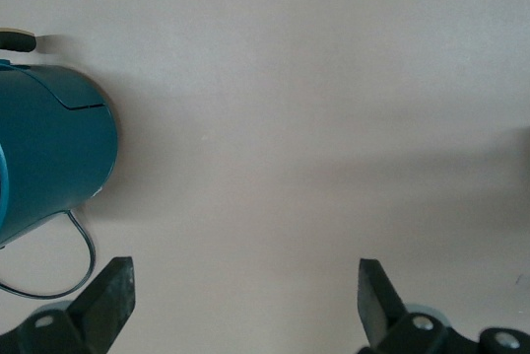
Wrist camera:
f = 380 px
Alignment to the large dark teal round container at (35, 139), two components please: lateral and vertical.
left by 24.5 centimetres; up by 4.0 centimetres

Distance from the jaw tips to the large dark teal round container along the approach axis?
25.3 centimetres

